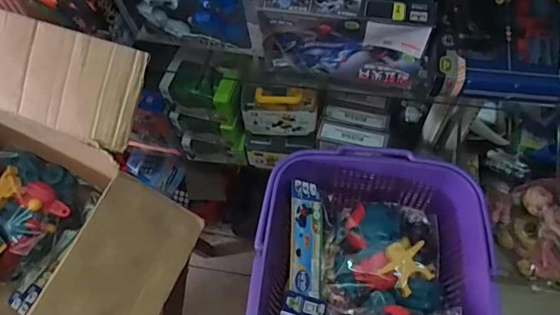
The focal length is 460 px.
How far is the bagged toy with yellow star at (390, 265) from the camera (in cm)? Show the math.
Edge pixels: (323, 258), (437, 258)
Physical size ≈ 16.8 cm
Size in the image = 437 − 323 = 114 px
Distance from the camera = focal length × physical size / size in the image = 460 × 16.8 / 114 = 67.8 cm
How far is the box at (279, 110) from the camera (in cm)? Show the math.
Edge pixels: (240, 109), (318, 112)
Physical size ≈ 14.6 cm
Size in the image = √((318 − 240)² + (112 − 109)²) = 78 px
Distance from the camera = focal length × physical size / size in the image = 460 × 14.6 / 78 = 86.1 cm
